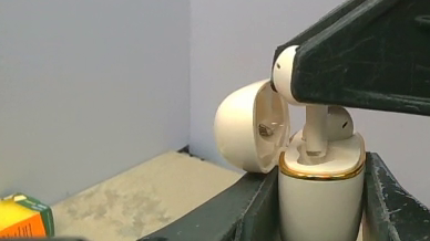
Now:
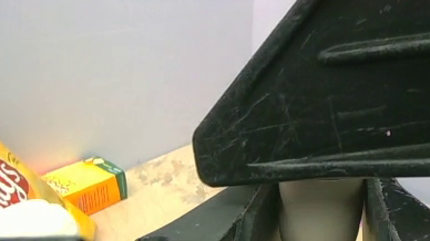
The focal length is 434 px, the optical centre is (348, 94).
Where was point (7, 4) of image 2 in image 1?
out of view
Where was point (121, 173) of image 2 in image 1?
[46, 209]
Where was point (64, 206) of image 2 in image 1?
out of view
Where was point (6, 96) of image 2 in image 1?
out of view
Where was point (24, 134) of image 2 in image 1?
out of view
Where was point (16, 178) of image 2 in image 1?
out of view
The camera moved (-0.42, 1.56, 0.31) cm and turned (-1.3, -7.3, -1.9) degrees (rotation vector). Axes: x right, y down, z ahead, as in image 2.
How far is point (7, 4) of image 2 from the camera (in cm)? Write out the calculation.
Same point in image 1: out of view, so can't triangulate
Depth ≈ 51.6 cm
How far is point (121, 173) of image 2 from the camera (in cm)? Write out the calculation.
Same point in image 1: (46, 209)
Lens distortion: too large to triangulate
Depth ≈ 62.9 cm
